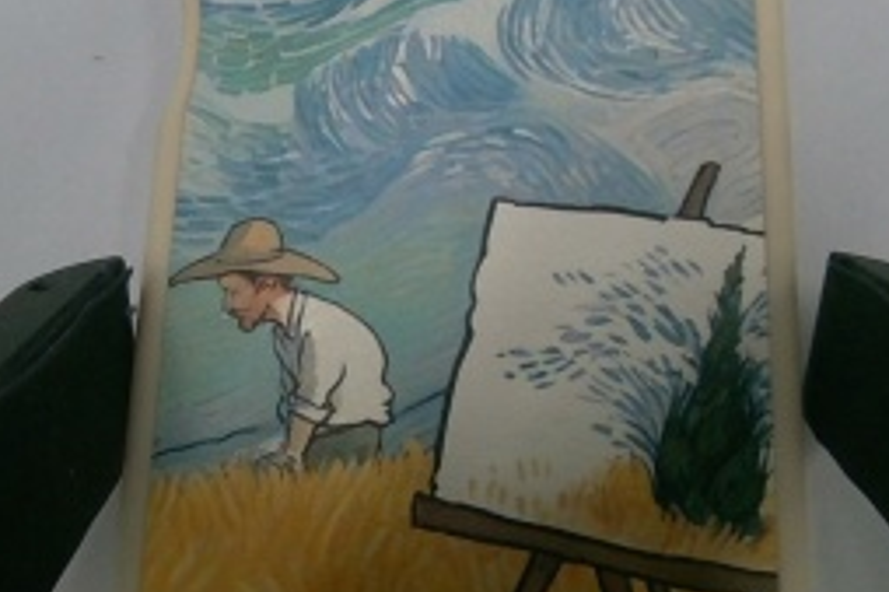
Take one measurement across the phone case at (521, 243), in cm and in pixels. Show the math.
True size ≈ 7.3 cm
Opposite edges: (152, 243), (789, 243)
Size in the image = 789 − 152 = 637 px
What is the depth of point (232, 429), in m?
0.081
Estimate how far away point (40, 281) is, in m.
0.082
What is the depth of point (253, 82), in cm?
9.1
